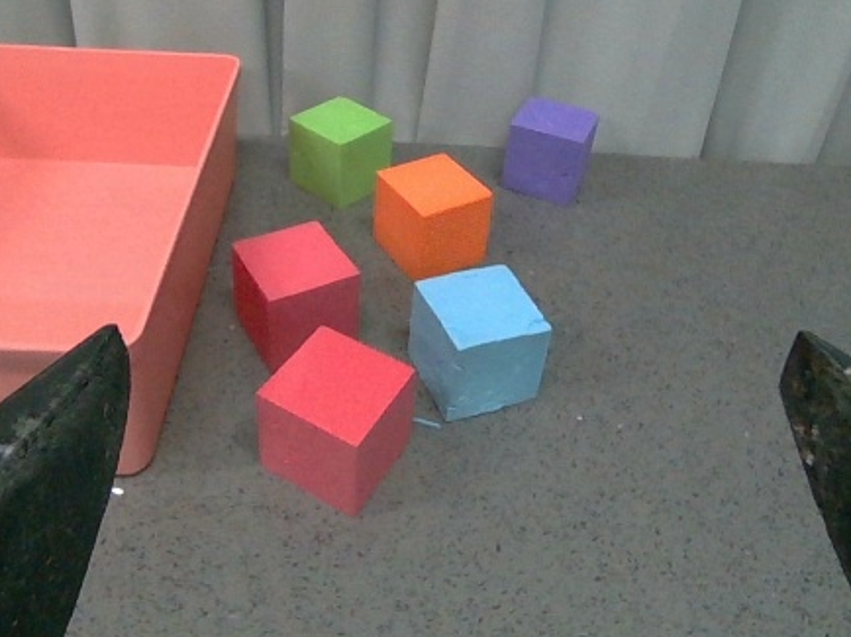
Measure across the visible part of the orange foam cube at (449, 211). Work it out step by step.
True size ≈ 9.0 cm
Endpoints: (375, 230), (491, 201)
Size in pixels = √((491 - 375)² + (230 - 201)²) = 120 px
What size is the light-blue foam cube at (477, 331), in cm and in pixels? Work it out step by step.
True size ≈ 8.2 cm
Endpoints: (462, 272), (497, 409)
Size in pixels = √((497 - 462)² + (409 - 272)²) = 141 px
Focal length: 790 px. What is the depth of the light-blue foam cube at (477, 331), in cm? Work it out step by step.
Depth = focal length × true size / size in pixels = 790 × 8.2 / 141 = 45.9 cm
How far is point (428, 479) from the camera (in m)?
0.419
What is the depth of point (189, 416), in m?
0.445
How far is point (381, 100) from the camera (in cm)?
72.5
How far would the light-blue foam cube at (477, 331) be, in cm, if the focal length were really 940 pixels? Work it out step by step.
Depth = focal length × true size / size in pixels = 940 × 8.2 / 141 = 54.7 cm
